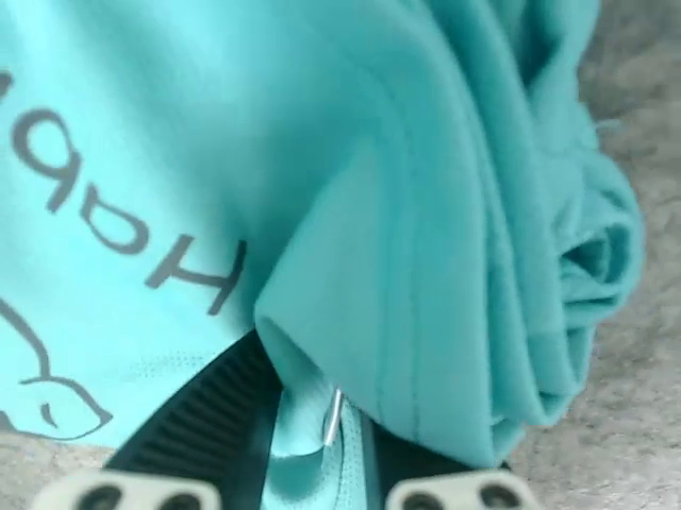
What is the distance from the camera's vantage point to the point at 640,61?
8.4 cm

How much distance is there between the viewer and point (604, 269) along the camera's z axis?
0.105 meters

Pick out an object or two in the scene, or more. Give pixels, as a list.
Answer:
- teal shirt [352, 211]

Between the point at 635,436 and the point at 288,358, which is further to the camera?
the point at 635,436

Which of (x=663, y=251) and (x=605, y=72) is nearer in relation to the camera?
(x=605, y=72)

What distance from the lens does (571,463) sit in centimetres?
17.2

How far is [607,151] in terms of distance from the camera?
0.092 m

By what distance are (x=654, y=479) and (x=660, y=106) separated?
15.3 cm

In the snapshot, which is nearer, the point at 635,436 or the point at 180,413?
the point at 180,413

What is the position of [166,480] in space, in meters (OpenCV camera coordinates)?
(-0.028, 0.034, 0.072)

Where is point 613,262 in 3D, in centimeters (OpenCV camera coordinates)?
(5.7, 0.2, 10.5)

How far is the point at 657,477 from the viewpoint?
0.581 ft

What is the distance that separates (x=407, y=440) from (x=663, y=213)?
0.073 metres

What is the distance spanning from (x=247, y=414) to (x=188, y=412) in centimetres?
1.2

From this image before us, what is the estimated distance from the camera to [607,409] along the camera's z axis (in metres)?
0.151

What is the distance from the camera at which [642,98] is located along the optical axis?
8.9 centimetres

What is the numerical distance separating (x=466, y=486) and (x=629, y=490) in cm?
15.2

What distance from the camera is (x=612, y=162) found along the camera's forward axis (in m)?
0.093
